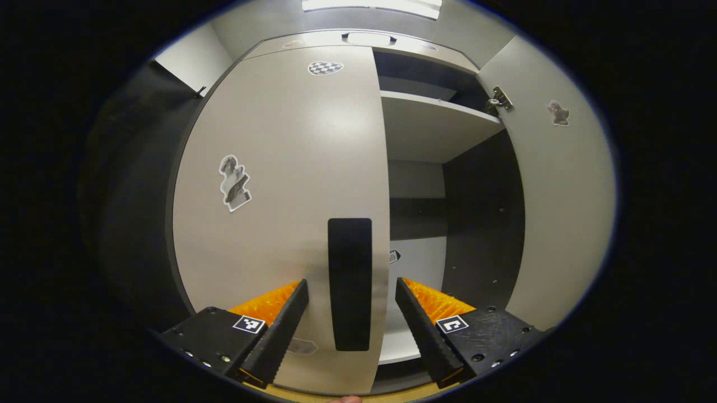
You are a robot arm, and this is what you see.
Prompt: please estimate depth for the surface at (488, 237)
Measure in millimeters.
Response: 276 mm from the camera.

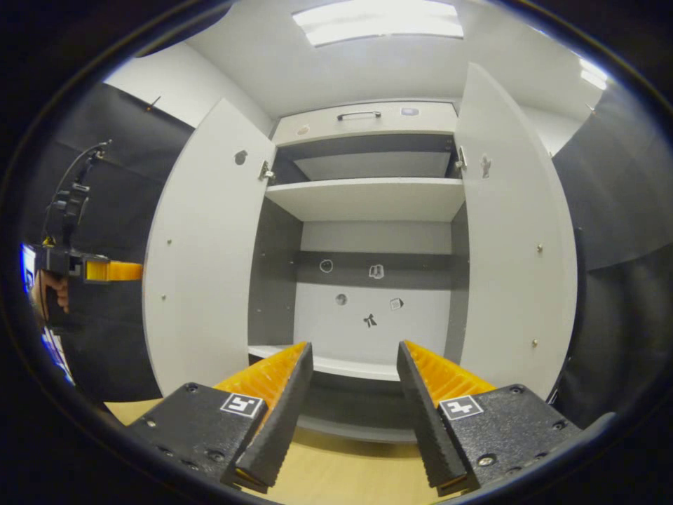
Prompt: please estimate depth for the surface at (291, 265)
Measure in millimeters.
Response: 719 mm from the camera.

